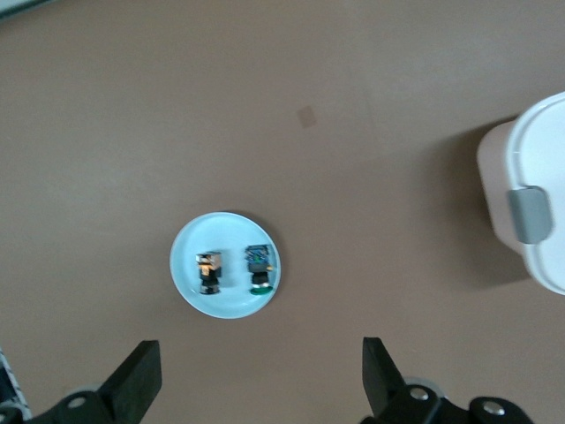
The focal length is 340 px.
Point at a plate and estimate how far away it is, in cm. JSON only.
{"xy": [190, 283], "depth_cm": 59.9}
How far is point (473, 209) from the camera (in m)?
0.535
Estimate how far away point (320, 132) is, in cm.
53.5
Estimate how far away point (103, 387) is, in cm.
11.6
